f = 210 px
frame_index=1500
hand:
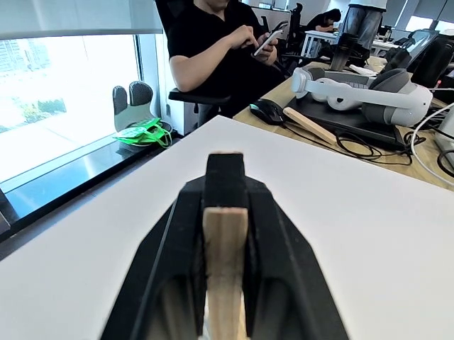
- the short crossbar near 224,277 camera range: 7.2 cm.
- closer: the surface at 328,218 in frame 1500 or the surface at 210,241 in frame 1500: The surface at 210,241 in frame 1500.
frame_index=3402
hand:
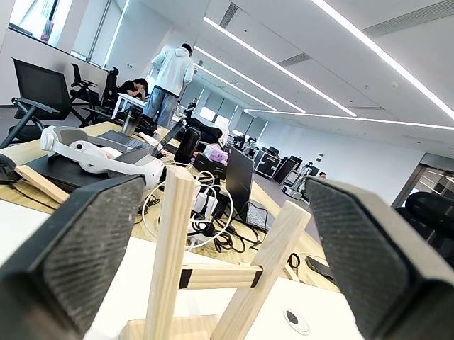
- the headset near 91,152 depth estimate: 53.9 cm.
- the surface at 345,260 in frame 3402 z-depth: 6.8 cm.
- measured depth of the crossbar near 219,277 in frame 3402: 23.1 cm.
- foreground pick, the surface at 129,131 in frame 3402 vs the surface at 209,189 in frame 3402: The surface at 209,189 in frame 3402.
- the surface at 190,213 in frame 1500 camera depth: 6.8 cm.
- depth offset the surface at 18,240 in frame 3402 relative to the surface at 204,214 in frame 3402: -29.5 cm.
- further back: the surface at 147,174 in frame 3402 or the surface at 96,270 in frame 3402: The surface at 147,174 in frame 3402.
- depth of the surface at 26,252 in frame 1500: 20.4 cm.
